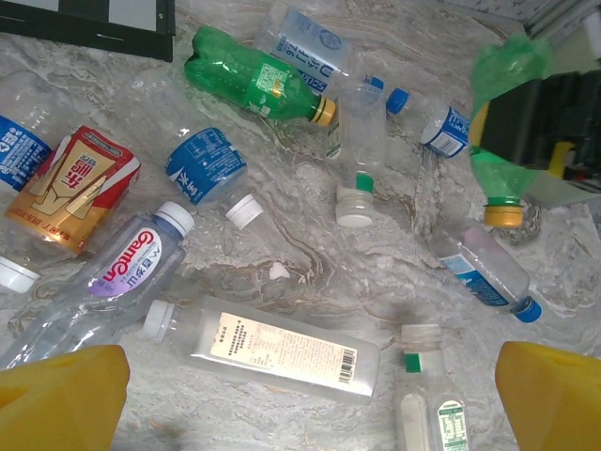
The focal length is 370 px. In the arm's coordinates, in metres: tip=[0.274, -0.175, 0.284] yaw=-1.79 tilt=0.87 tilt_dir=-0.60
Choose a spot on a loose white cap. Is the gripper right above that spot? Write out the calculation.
Loose white cap: pixel (246, 211)
Spot straight below the gripper: (196, 360)
Error right in the image ≈ 0.032 m
Error up in the image ≈ 0.128 m
Image right, in the arm's axes = (cos(yaw), sin(yaw)) = (cos(-1.79), sin(-1.79)) = (-0.217, -0.976)
Image up, in the arm's axes = (-sin(yaw), cos(yaw)) = (0.976, -0.217)
Move = error right · image right + error up · image up = 0.032 · (-0.217, -0.976) + 0.128 · (0.976, -0.217) = (0.118, -0.059) m
Goal = tip + move = (0.274, -0.175) + (0.118, -0.059) = (0.392, -0.234) m
Length of the move = √(0.118² + (-0.059)²) = 0.132 m
Lined up (within 0.02 m)? 0.132 ≥ 0.02, so no
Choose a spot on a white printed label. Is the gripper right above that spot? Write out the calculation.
White printed label: pixel (282, 349)
Spot straight below the gripper: (196, 360)
Error right in the image ≈ 0.067 m
Error up in the image ≈ 0.009 m
Image right, in the arm's axes = (cos(yaw), sin(yaw)) = (cos(-1.79), sin(-1.79)) = (-0.217, -0.976)
Image up, in the arm's axes = (-sin(yaw), cos(yaw)) = (0.976, -0.217)
Move = error right · image right + error up · image up = 0.067 · (-0.217, -0.976) + 0.009 · (0.976, -0.217) = (-0.006, -0.067) m
Goal = tip + move = (0.274, -0.175) + (-0.006, -0.067) = (0.268, -0.242) m
Length of the move = √((-0.006)² + (-0.067)²) = 0.067 m
Lined up (within 0.02 m)? 0.067 ≥ 0.02, so no
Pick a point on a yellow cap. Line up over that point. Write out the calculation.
Yellow cap: pixel (504, 216)
Spot straight below the gripper: (196, 360)
Error right in the image ≈ 0.230 m
Error up in the image ≈ 0.117 m
Image right, in the arm's axes = (cos(yaw), sin(yaw)) = (cos(-1.79), sin(-1.79)) = (-0.217, -0.976)
Image up, in the arm's axes = (-sin(yaw), cos(yaw)) = (0.976, -0.217)
Move = error right · image right + error up · image up = 0.230 · (-0.217, -0.976) + 0.117 · (0.976, -0.217) = (0.064, -0.250) m
Goal = tip + move = (0.274, -0.175) + (0.064, -0.250) = (0.338, -0.425) m
Length of the move = √(0.064² + (-0.250)²) = 0.258 m
Already lined up (within 0.02 m)? 0.258 ≥ 0.02, so no
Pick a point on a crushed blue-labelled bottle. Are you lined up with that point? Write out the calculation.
Crushed blue-labelled bottle: pixel (205, 164)
Spot straight below the gripper: (196, 360)
Error right in the image ≈ -0.010 m (as if seen from straight overhead; perspective puts the point's pixel right of the landing spot)
Error up in the image ≈ 0.157 m
Image right, in the arm's axes = (cos(yaw), sin(yaw)) = (cos(-1.79), sin(-1.79)) = (-0.217, -0.976)
Image up, in the arm's axes = (-sin(yaw), cos(yaw)) = (0.976, -0.217)
Move = error right · image right + error up · image up = -0.010 · (-0.217, -0.976) + 0.157 · (0.976, -0.217) = (0.155, -0.024) m
Goal = tip + move = (0.274, -0.175) + (0.155, -0.024) = (0.429, -0.199) m
Length of the move = √(0.155² + (-0.024)²) = 0.157 m
Lined up (within 0.02 m)? 0.157 ≥ 0.02, so no
